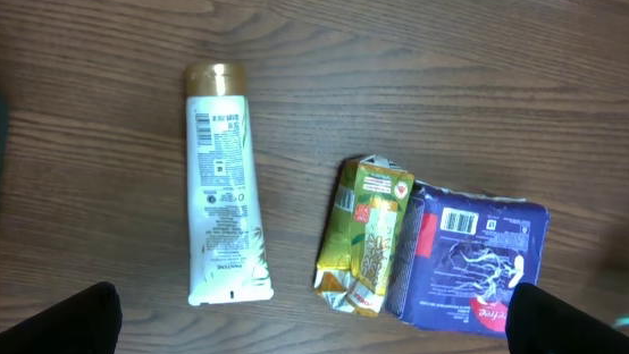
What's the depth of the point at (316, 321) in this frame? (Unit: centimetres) 36.4 cm.
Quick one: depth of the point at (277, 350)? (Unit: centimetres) 36.0 cm.
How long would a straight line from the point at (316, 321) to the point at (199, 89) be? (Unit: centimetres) 24.3 cm.
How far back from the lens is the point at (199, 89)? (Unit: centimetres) 28.5 cm.
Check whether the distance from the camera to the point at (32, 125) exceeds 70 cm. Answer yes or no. No.
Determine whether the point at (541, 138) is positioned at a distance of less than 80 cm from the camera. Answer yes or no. Yes.
